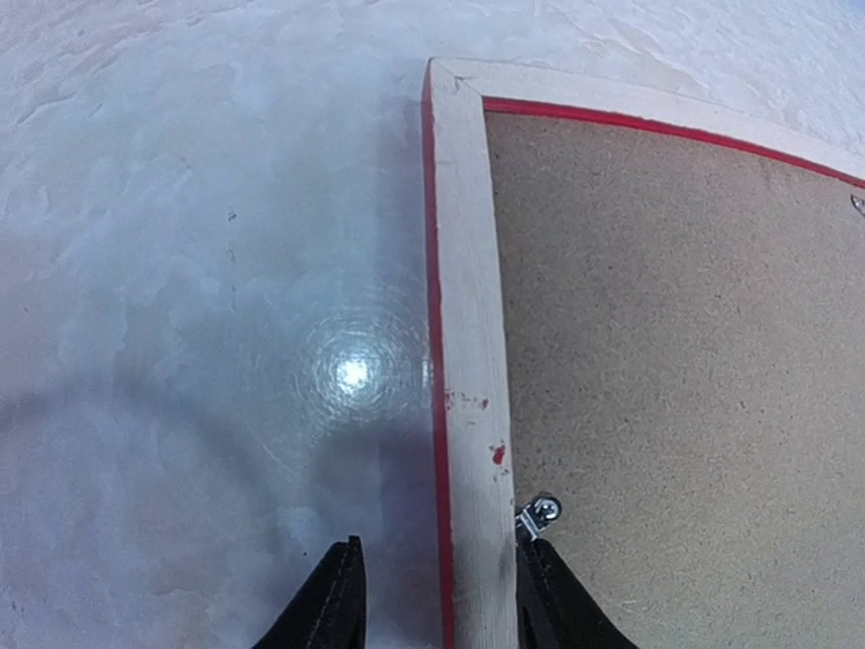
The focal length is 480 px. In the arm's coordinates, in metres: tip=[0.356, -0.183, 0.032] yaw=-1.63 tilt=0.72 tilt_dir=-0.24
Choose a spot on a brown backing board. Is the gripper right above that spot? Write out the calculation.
Brown backing board: pixel (683, 277)
Going straight down, the gripper lands at: (425, 541)
Gap right in the picture ≈ 0.087 m
Gap up in the picture ≈ 0.075 m
Picture right, in the arm's axes = (cos(yaw), sin(yaw)) = (cos(-1.63), sin(-1.63)) = (-0.059, -0.998)
Picture up, in the arm's axes = (-sin(yaw), cos(yaw)) = (0.998, -0.059)
Move = gap right · picture right + gap up · picture up = 0.087 · (-0.059, -0.998) + 0.075 · (0.998, -0.059) = (0.070, -0.091) m
Target = tip + move = (0.356, -0.183) + (0.070, -0.091) = (0.426, -0.274) m
Length of the move = √(0.070² + (-0.091)²) = 0.115 m
Lined up (within 0.02 m)? 0.115 ≥ 0.02, so no
